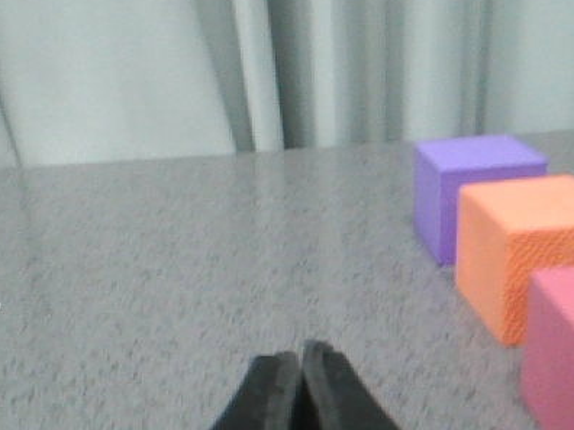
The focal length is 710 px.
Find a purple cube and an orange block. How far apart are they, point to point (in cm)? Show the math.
Purple cube: at (451, 162), depth ≈ 40.5 cm
Orange block: at (522, 225), depth ≈ 31.4 cm
Offset in the image plane ≈ 3.9 cm
Depth offset = 40.5 - 31.4 = 9.1 cm
Total distance = √(offset in the image plane² + depth offset²) = √(3.9² + 9.1²) = 9.9 cm
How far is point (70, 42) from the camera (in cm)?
61.8
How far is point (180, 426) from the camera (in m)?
0.29
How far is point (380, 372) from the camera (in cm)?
31.7
